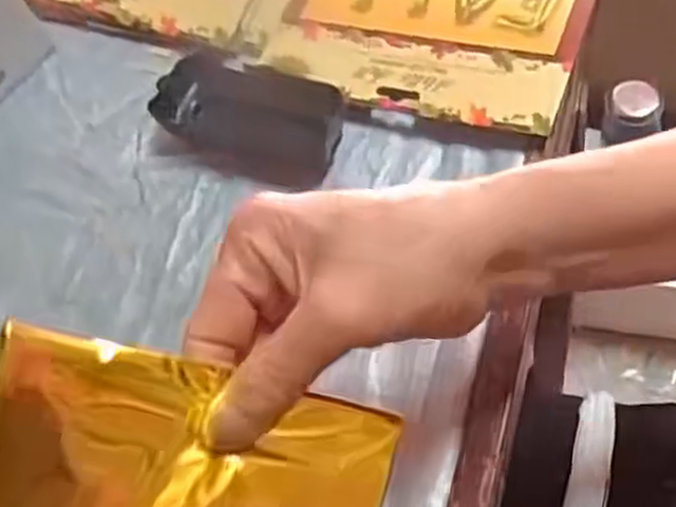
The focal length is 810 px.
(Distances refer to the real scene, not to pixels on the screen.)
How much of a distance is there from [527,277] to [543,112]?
173 mm

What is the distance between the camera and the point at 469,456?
14.93 inches

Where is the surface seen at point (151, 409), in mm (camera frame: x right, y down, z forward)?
(-60, 53, 292)

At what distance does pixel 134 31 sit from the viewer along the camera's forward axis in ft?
1.87

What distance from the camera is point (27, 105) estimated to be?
1.864 ft

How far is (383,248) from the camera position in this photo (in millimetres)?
285

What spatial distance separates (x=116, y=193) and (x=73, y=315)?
0.254 ft

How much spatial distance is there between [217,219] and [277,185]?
1.57 inches

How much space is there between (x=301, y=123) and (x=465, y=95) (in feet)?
0.32

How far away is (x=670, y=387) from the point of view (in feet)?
3.57

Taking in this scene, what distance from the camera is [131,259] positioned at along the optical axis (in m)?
0.50

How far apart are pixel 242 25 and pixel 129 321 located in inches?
7.95

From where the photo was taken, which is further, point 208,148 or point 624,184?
point 208,148

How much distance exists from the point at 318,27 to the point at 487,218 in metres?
0.28

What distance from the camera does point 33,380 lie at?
0.28 meters

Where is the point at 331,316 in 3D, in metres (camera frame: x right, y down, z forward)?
(-0.001, 0.021, 0.280)

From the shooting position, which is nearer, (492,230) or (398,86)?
(492,230)

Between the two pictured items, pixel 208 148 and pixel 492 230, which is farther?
pixel 208 148

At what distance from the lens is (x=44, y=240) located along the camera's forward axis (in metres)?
0.52

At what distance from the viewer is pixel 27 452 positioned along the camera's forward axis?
27.3 centimetres

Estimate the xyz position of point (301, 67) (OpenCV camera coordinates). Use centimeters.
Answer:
(-1.9, -11.5, 52.9)
